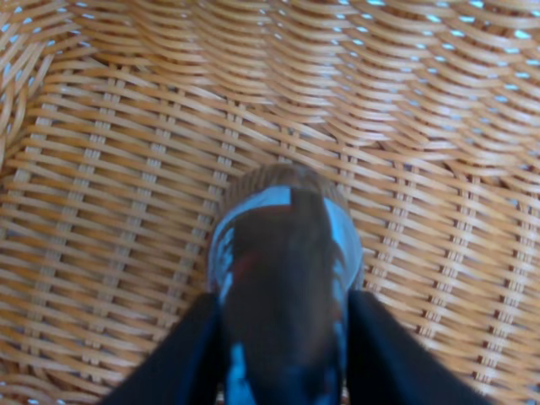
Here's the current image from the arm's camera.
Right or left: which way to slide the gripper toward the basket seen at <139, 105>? left
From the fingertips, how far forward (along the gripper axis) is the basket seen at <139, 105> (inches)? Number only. 3.7
